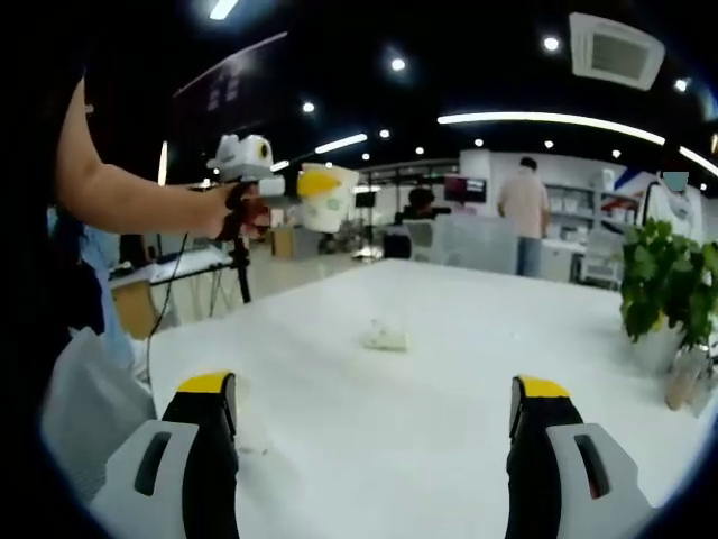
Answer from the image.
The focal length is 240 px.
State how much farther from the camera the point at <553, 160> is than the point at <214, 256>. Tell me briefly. Around 2.773 meters deeper.
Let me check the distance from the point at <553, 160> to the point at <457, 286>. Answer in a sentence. That's roughly 4.918 meters.
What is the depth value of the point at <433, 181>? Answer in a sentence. I'd estimate 5.375 meters.
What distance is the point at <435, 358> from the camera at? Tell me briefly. Maybe 0.408 meters.
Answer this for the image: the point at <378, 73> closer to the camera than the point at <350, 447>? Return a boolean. False
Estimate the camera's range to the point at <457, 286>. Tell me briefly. 0.826 meters or so.
